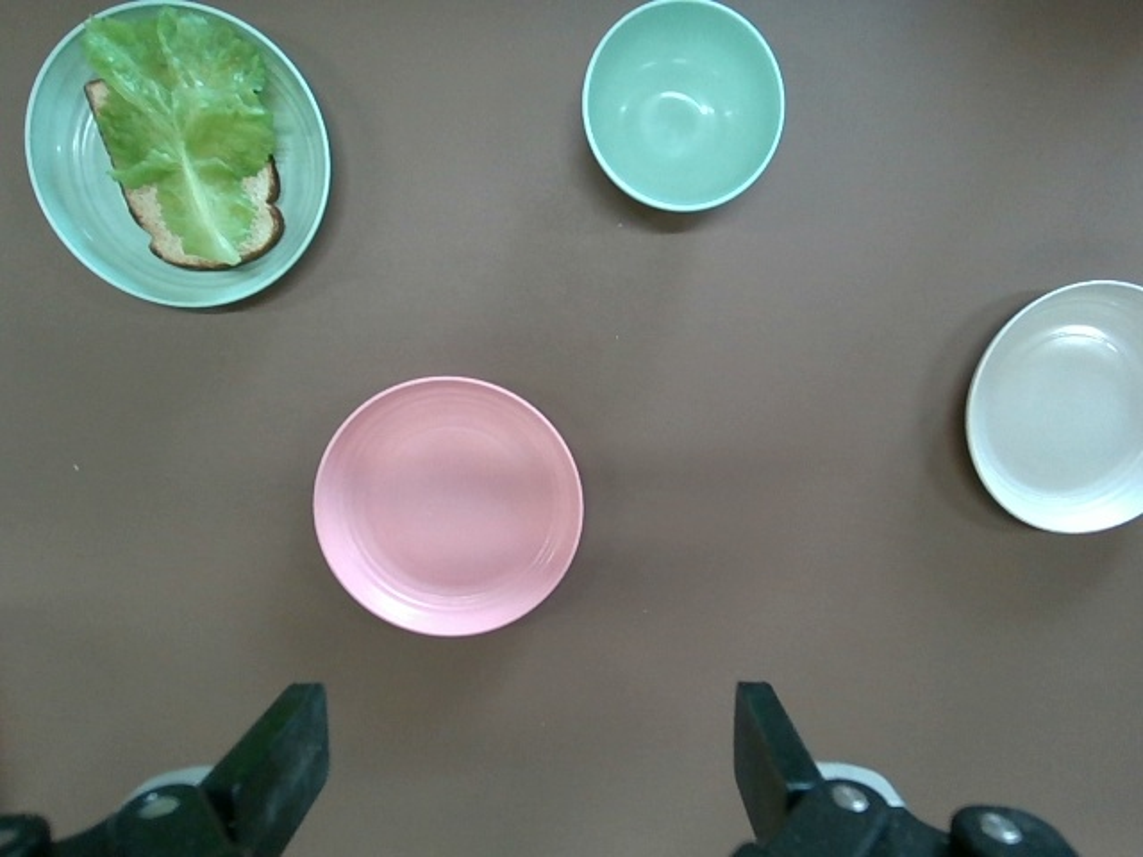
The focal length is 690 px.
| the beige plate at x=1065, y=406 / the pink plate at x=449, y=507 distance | 496 millimeters. |
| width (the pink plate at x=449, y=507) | 199 millimeters. |
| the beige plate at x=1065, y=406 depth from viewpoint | 548 millimeters. |
